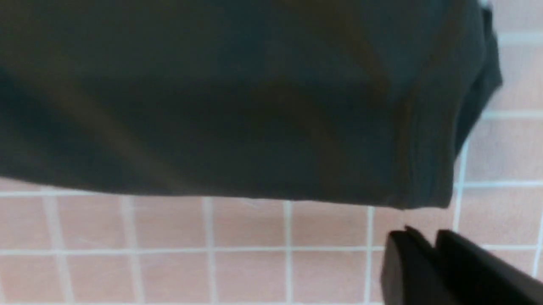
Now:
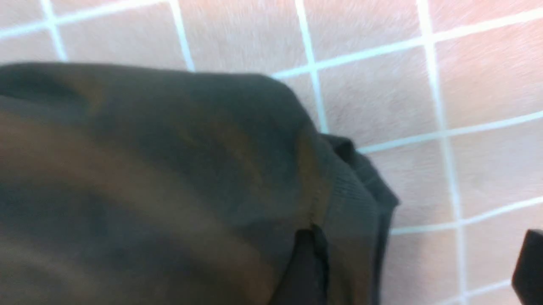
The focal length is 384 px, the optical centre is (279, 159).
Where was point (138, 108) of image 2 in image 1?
out of view
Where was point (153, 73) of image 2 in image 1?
out of view
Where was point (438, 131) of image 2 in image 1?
out of view
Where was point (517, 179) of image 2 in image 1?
out of view
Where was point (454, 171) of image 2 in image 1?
out of view
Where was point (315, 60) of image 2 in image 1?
out of view
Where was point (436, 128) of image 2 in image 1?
out of view
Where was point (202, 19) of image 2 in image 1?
out of view
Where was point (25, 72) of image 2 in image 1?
out of view
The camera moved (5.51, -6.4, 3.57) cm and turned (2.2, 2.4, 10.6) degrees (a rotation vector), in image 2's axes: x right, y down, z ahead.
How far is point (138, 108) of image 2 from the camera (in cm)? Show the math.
Same point in image 1: out of view, so can't triangulate
Depth by eye: about 13.6 cm
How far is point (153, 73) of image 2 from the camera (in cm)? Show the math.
Same point in image 1: out of view, so can't triangulate
Depth by eye: about 13.6 cm
